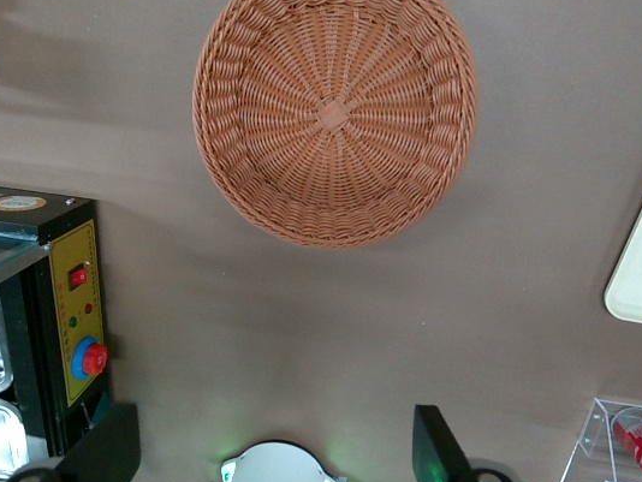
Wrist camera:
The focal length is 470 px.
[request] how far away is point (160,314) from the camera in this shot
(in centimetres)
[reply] 65.2 centimetres
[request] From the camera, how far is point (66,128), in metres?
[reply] 0.574 metres
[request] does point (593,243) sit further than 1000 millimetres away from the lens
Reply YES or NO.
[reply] NO
